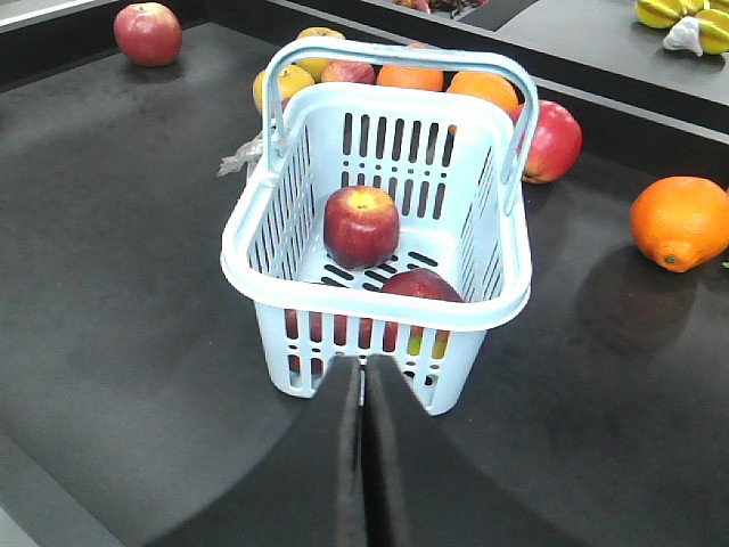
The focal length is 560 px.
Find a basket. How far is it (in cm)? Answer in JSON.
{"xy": [340, 136], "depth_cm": 52.4}
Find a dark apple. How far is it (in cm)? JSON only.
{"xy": [148, 31], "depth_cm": 79.6}
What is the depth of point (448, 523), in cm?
6.2
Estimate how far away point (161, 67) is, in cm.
84.9
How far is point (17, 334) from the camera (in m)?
0.461
